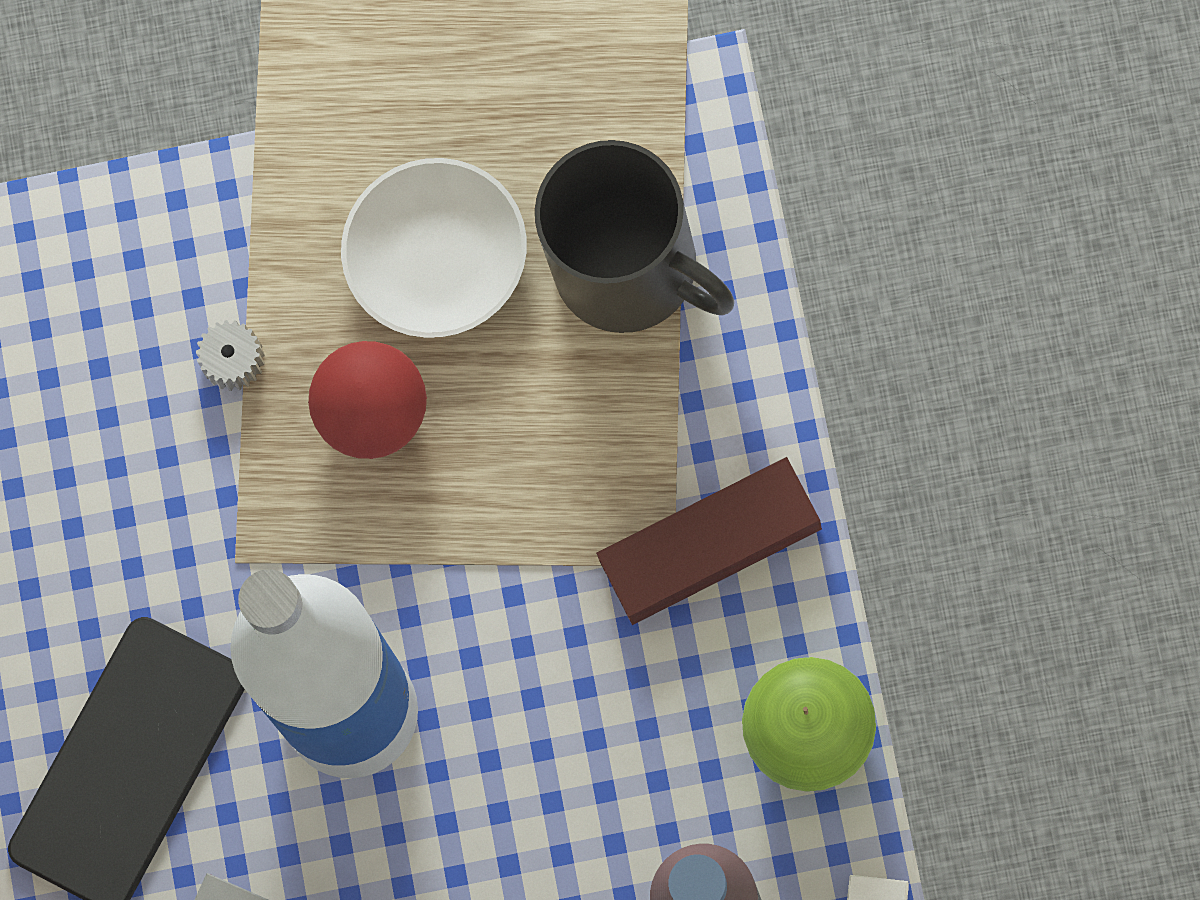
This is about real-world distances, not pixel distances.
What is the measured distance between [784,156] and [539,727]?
1.08 meters

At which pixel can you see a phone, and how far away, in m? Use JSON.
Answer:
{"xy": [127, 763], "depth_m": 2.688}

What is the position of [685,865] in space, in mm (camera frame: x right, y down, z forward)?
(45, 217, 2498)

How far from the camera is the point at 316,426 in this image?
2.69 meters

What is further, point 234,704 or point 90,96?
point 90,96

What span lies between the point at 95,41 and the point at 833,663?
131.6 centimetres

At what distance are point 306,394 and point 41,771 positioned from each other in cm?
26.2

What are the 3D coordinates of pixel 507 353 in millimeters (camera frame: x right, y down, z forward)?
(-53, -55, 2732)

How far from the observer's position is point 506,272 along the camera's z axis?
273.1 centimetres

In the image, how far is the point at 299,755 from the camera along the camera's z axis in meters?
2.68

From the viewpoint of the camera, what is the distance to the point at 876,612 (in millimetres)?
3584

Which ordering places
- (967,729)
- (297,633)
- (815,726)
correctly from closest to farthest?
(297,633) → (815,726) → (967,729)

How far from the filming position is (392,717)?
261.2cm

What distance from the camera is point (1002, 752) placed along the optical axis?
11.646 feet

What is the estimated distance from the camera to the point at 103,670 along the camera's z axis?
2704mm

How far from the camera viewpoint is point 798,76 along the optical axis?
145.35 inches

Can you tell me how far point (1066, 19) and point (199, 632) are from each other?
1217 millimetres

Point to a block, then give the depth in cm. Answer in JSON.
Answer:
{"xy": [709, 540], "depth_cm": 267.1}

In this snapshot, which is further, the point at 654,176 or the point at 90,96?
the point at 90,96
